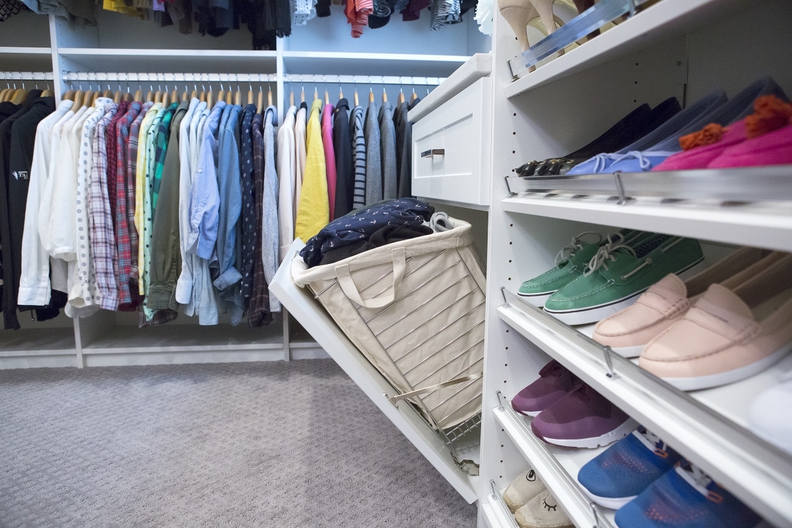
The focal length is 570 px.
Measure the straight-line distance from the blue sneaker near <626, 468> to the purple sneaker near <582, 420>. Looks like 12.5 centimeters.
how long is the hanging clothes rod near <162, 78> My estimate is 80.5 centimeters.
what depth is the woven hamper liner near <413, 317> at The depth is 118.2 centimeters.
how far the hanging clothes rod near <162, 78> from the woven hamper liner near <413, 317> About 154.2 centimeters, straight-line.
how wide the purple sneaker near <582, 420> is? Just about 10.5 centimeters.
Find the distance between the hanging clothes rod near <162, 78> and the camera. The depth is 212.8 centimeters.
